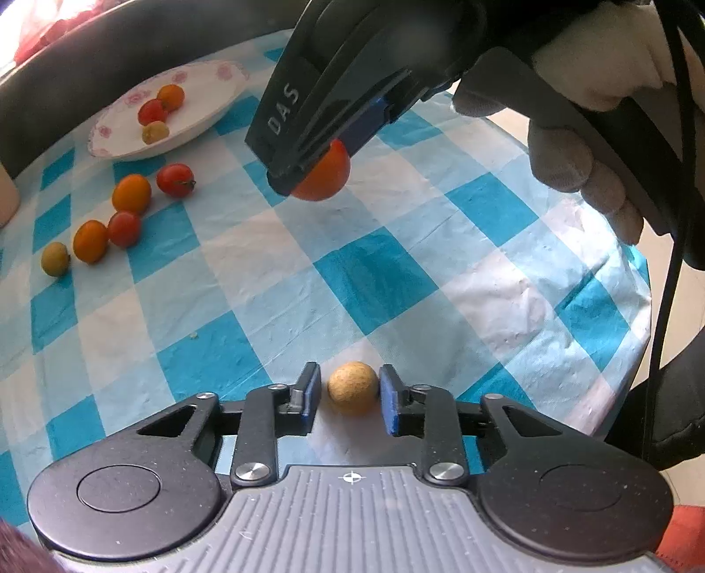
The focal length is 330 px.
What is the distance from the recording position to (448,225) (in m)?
0.216

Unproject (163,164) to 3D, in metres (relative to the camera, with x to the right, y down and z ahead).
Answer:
(-0.171, -0.122, 0.247)

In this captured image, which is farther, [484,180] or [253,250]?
[484,180]

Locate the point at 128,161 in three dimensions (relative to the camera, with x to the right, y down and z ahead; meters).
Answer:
(-0.221, -0.135, 0.251)

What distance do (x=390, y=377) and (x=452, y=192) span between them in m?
0.161

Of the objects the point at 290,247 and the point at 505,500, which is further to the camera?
the point at 290,247

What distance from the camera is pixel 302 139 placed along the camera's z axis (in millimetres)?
92

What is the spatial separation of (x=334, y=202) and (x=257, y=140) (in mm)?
125

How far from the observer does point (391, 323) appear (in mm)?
184

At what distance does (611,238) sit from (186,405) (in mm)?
311

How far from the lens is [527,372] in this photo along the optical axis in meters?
0.170

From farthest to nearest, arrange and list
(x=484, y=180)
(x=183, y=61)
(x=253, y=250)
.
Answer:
(x=183, y=61)
(x=484, y=180)
(x=253, y=250)

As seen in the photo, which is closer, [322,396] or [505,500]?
[505,500]

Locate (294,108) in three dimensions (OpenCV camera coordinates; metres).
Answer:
(-0.016, -0.054, 0.081)

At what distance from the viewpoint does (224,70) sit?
283 mm

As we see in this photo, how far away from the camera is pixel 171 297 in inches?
7.40

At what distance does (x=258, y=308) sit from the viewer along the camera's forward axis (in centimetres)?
18.6

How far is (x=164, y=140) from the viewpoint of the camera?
0.211 meters

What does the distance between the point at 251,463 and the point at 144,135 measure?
30.0cm

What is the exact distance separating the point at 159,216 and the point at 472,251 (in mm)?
231

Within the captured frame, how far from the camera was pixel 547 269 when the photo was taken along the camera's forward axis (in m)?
0.201

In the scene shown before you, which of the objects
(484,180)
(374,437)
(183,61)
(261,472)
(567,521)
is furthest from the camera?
(183,61)

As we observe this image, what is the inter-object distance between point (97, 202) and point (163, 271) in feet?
0.437
